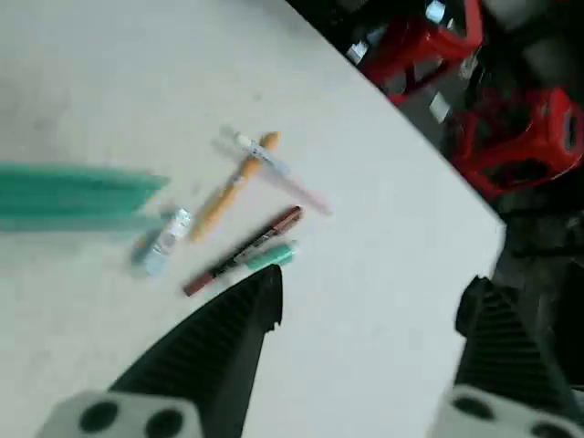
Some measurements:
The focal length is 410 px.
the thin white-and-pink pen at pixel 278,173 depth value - 42 centimetres.
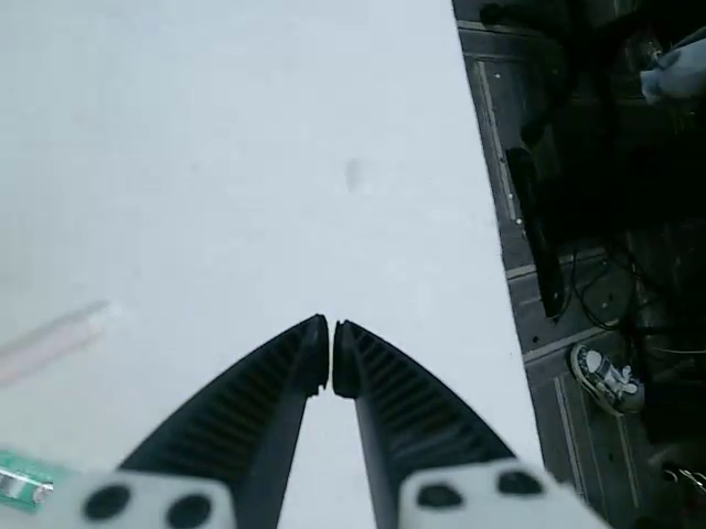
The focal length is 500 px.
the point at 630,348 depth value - 174 centimetres.
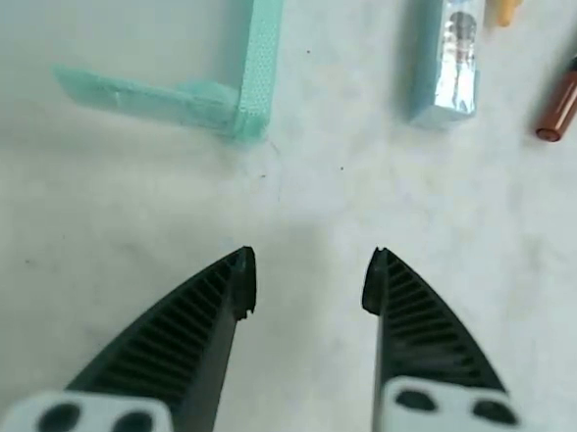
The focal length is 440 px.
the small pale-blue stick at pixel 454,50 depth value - 19 centimetres.
